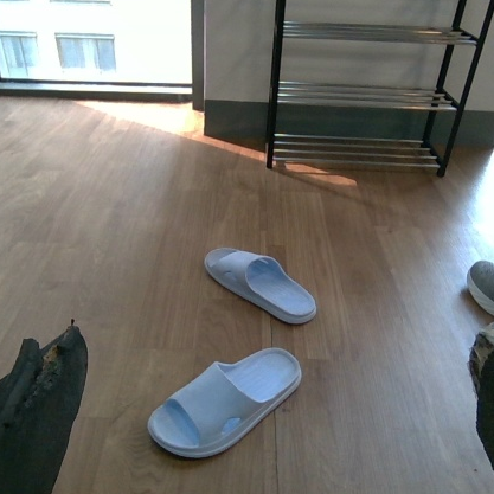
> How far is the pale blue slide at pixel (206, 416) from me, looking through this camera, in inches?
About 24.1 inches.
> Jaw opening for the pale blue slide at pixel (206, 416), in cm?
About 9.9 centimetres.
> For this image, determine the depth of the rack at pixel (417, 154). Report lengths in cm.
About 145.4 centimetres.
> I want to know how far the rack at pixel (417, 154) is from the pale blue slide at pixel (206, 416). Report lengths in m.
About 1.150 metres.
